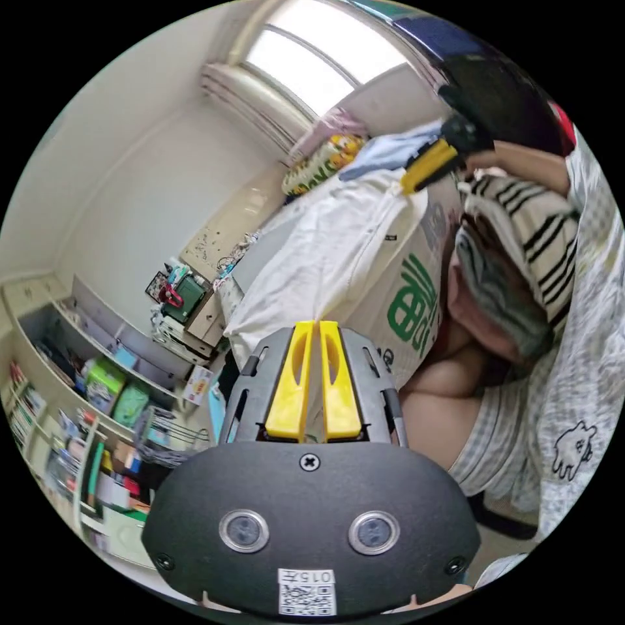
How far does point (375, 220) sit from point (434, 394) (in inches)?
19.81

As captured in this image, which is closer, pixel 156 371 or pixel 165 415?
pixel 165 415

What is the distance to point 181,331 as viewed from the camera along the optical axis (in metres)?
2.351

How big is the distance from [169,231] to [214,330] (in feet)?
6.665

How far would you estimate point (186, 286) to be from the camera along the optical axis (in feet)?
8.061

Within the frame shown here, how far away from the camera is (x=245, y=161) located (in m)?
2.776

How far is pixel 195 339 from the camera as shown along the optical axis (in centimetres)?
248.3

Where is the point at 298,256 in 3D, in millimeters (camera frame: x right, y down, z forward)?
(-38, -154, 486)

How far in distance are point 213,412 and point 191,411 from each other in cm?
193.1

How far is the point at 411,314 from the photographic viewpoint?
39.7 centimetres

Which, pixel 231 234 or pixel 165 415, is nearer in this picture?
pixel 165 415

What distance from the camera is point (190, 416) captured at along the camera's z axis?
214.2 cm

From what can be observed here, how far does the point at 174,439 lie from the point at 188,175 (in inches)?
170.94

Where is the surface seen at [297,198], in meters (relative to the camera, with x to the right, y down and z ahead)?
(-0.245, -1.823, 2.590)

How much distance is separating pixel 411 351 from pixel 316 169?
7.850 feet

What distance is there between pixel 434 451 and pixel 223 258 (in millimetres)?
3040

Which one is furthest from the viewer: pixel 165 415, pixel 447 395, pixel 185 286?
pixel 185 286

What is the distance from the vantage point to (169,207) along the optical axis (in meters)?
2.360

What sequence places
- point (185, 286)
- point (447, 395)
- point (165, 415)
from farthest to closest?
1. point (185, 286)
2. point (165, 415)
3. point (447, 395)

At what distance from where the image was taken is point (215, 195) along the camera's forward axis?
8.911 ft

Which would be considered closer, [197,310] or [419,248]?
[419,248]

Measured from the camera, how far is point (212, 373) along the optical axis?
2.378 metres

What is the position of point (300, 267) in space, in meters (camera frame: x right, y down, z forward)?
(-0.029, -0.108, 0.434)
